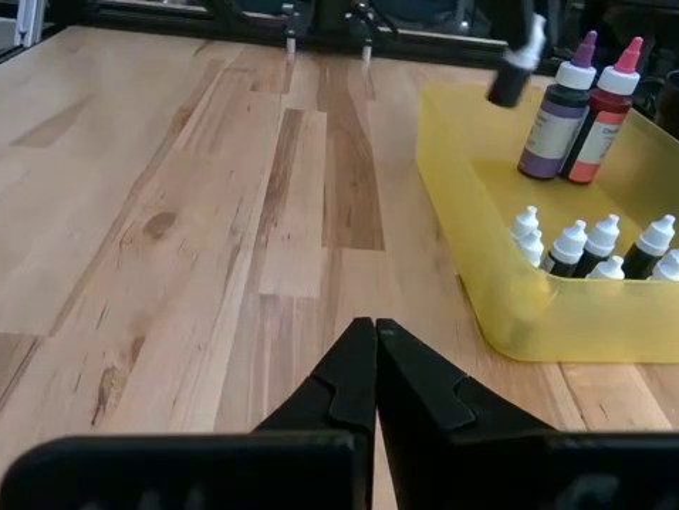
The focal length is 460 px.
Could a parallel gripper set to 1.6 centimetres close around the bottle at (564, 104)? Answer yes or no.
no
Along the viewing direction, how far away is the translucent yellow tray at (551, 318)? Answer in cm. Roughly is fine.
23
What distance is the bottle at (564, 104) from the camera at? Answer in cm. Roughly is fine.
37
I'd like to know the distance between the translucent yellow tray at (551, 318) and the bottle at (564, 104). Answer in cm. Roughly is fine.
23
